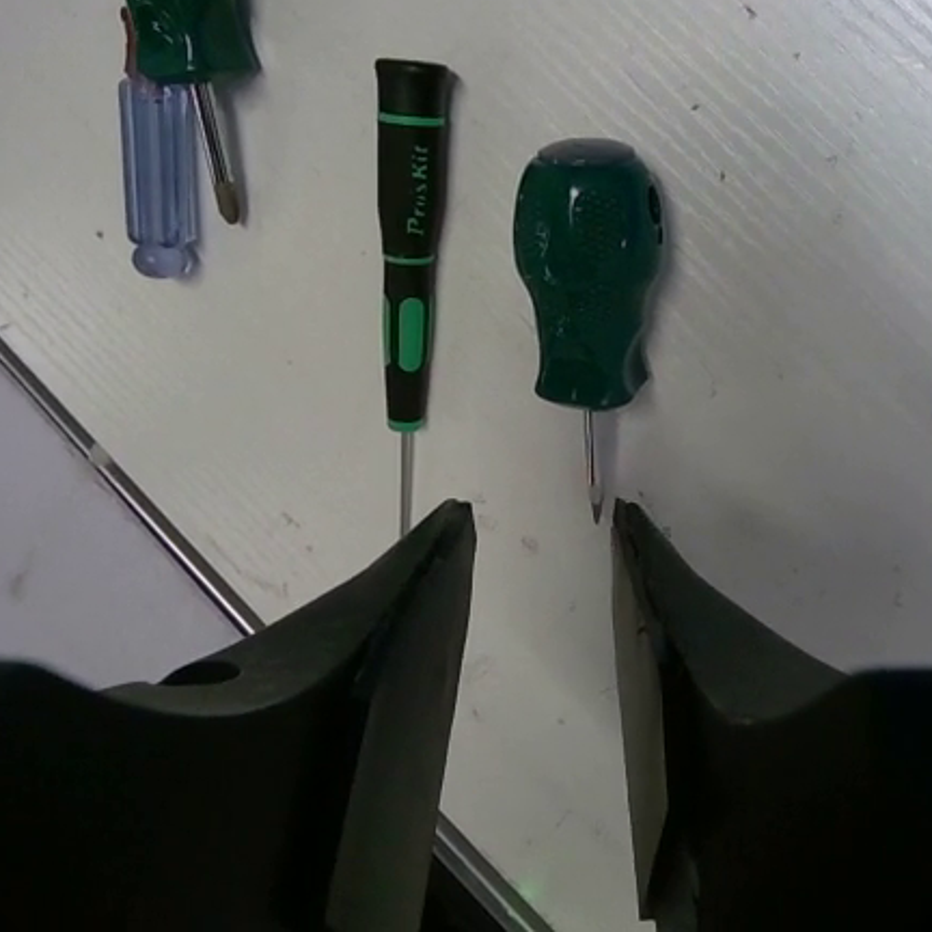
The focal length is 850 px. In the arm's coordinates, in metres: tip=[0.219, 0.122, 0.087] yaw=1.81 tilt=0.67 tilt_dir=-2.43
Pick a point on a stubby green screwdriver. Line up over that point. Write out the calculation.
Stubby green screwdriver: pixel (587, 210)
Spot straight below the gripper: (655, 409)
Offset right in the picture: about -0.008 m
Offset up in the picture: about 0.051 m
Picture right, in the arm's axes = (cos(yaw), sin(yaw)) = (cos(1.81), sin(1.81)) = (-0.237, 0.972)
Picture up, in the arm's axes = (-sin(yaw), cos(yaw)) = (-0.972, -0.237)
Move = offset right * picture right + offset up * picture up = -0.008 * (-0.237, 0.972) + 0.051 * (-0.972, -0.237) = (-0.048, -0.020) m
Target = tip + move = (0.219, 0.122) + (-0.048, -0.020) = (0.171, 0.102) m
Length of the move = sqrt((-0.048)^2 + (-0.020)^2) = 0.052 m
Already lined up (within 0.02 m)? 0.052 >= 0.02, so no
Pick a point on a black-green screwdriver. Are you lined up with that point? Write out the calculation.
Black-green screwdriver: pixel (415, 89)
Spot straight below the gripper: (655, 409)
Offset right in the picture: about -0.057 m
Offset up in the picture: about 0.078 m
Picture right, in the arm's axes = (cos(yaw), sin(yaw)) = (cos(1.81), sin(1.81)) = (-0.237, 0.972)
Picture up, in the arm's axes = (-sin(yaw), cos(yaw)) = (-0.972, -0.237)
Move = offset right * picture right + offset up * picture up = -0.057 * (-0.237, 0.972) + 0.078 * (-0.972, -0.237) = (-0.062, -0.074) m
Target = tip + move = (0.219, 0.122) + (-0.062, -0.074) = (0.157, 0.048) m
Length of the move = sqrt((-0.062)^2 + (-0.074)^2) = 0.097 m
Lined up (within 0.02 m)? 0.097 >= 0.02, so no
